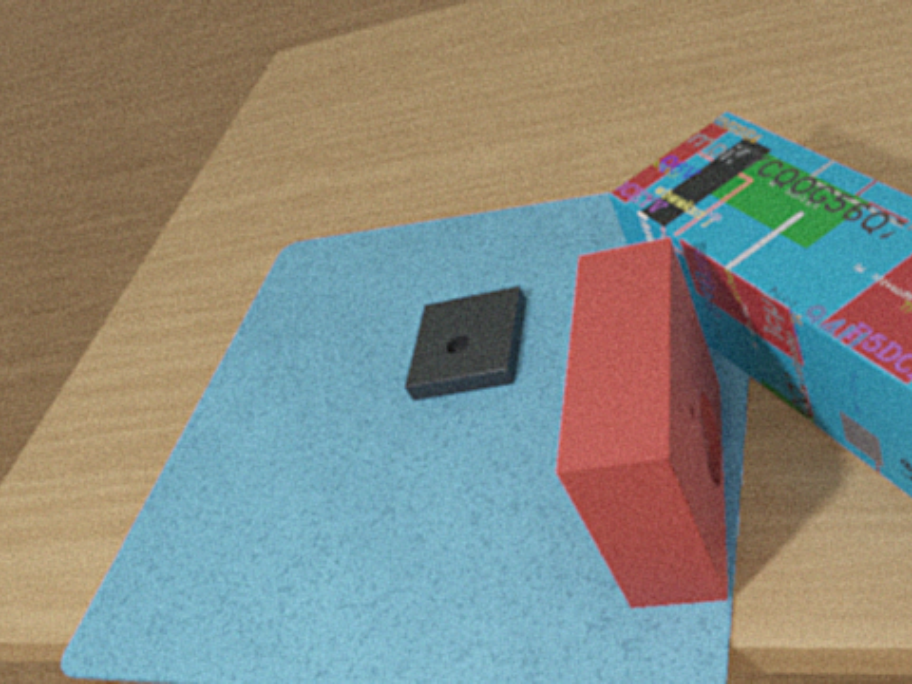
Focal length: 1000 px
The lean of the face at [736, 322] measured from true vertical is 0 degrees.
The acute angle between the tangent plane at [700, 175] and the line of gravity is 90 degrees.
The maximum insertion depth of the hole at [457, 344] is 0.7 centimetres.
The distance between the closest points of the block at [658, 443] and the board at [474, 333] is 7.8 centimetres.
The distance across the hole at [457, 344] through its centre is 1.5 centimetres.
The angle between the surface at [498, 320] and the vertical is 90 degrees.
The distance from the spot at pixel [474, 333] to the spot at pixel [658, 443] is 24.1 centimetres.
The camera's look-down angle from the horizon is 39 degrees.
